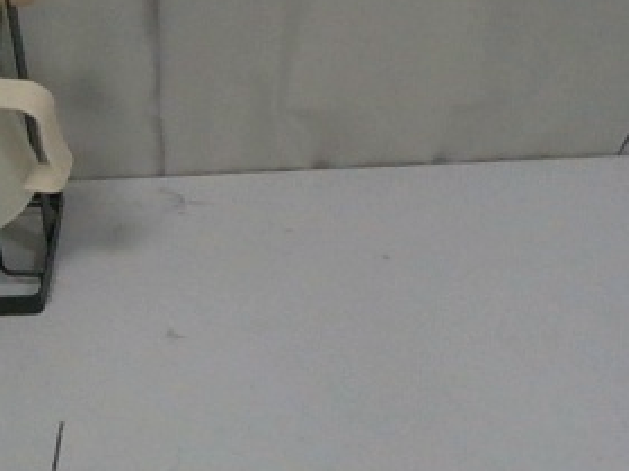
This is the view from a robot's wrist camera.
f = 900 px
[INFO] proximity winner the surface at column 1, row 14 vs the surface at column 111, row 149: The surface at column 1, row 14.
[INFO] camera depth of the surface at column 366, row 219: 603 mm.
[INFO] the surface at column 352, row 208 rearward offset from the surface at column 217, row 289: 81 mm.
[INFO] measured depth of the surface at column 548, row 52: 609 mm.
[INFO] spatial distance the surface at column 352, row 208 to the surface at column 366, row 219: 17 mm.
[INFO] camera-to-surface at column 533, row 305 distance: 536 mm.
